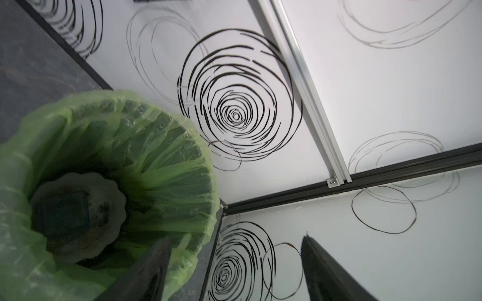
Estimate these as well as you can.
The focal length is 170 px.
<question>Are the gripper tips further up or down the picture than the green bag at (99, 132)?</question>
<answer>down</answer>
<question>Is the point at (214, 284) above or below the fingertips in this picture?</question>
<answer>below</answer>
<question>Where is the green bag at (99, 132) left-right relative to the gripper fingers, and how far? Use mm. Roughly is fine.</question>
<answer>left 170 millimetres</answer>
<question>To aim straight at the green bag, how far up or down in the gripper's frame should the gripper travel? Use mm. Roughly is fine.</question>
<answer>up 13 millimetres</answer>
